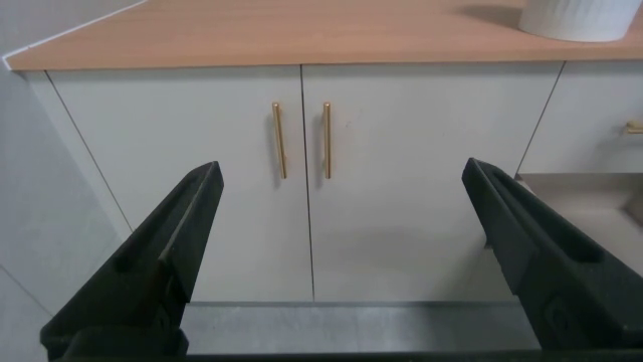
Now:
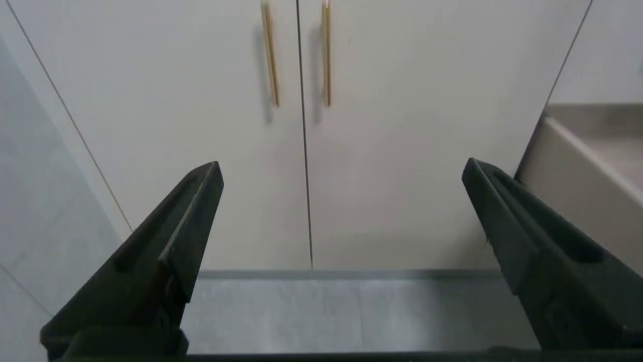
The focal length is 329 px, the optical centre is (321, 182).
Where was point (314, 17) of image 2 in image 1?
[317, 110]
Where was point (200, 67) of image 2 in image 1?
[218, 145]
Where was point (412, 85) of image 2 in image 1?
[401, 159]
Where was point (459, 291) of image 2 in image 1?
[448, 318]
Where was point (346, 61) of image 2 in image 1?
[344, 142]
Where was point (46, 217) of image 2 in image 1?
[85, 268]
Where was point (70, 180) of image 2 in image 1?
[103, 232]
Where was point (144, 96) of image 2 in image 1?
[169, 166]
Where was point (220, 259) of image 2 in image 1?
[231, 292]
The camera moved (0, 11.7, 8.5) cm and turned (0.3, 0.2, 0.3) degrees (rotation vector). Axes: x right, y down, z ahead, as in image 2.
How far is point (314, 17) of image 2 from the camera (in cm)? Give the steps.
Match in image 1: (317, 110)
Lens distortion: small
Corrected for the turn = (317, 110) rotated by (-0.3, -0.2, -0.3) degrees = (315, 112)
Disparity in y = 112 − 17 = 95 px
Pixels from centre = 112 − 182 = -70 px
Depth = (focal length × move down − pixels from centre × move ahead) / disparity = (329 × 11.7 − (-70) × 8.5) / 95 = (3849.3 − (-595)) / 95 = 4444.3 / 95 = 46.8 cm
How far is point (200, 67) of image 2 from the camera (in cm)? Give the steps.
Match in image 1: (218, 145)
Lens distortion: small
Corrected for the turn = (218, 145) rotated by (-0.3, -0.2, -0.3) degrees = (217, 147)
Disparity in y = 147 − 67 = 80 px
Pixels from centre = 147 − 182 = -35 px
Depth = (focal length × move down − pixels from centre × move ahead) / disparity = (329 × 11.7 − (-35) × 8.5) / 80 = (3849.3 − (-297.5)) / 80 = 4146.8 / 80 = 51.8 cm
